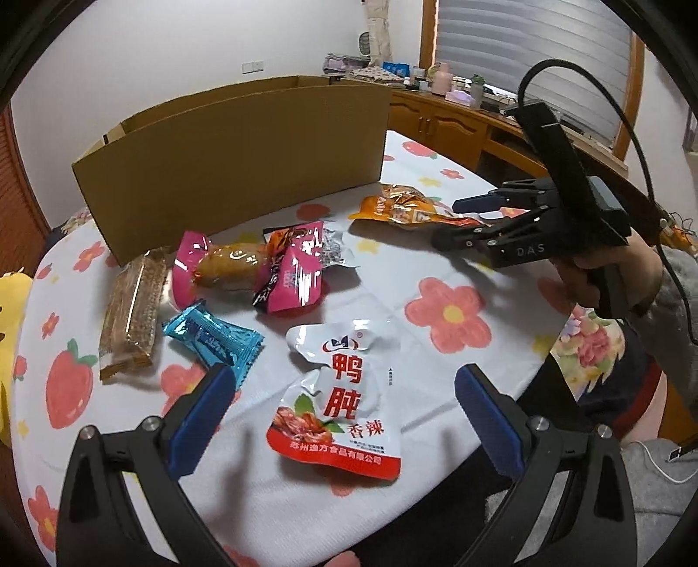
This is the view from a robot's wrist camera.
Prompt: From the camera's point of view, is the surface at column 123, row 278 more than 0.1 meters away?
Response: yes

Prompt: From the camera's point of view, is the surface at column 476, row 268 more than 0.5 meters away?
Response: no

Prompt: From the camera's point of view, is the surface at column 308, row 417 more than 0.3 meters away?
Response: no

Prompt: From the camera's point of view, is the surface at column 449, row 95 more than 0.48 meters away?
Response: yes

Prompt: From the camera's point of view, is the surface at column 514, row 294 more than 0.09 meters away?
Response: yes

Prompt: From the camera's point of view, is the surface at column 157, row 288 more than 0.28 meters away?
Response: no

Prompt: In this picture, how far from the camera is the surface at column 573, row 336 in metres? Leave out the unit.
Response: 0.458

